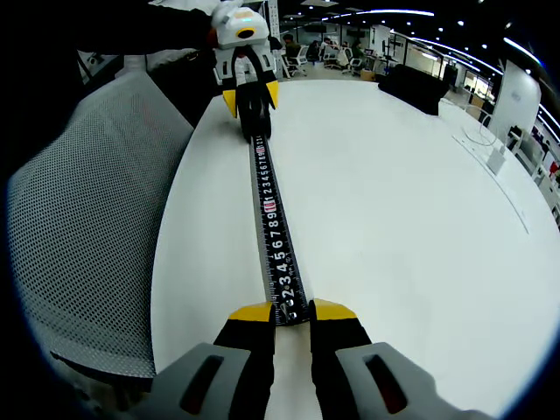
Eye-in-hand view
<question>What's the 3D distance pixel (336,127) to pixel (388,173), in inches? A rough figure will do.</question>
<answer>5 inches</answer>
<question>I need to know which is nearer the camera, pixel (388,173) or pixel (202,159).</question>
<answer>pixel (388,173)</answer>
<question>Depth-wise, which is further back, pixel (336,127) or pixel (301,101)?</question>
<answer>pixel (301,101)</answer>
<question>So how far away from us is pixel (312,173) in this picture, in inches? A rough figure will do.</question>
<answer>8 inches</answer>
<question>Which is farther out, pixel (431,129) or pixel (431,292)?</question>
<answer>pixel (431,129)</answer>
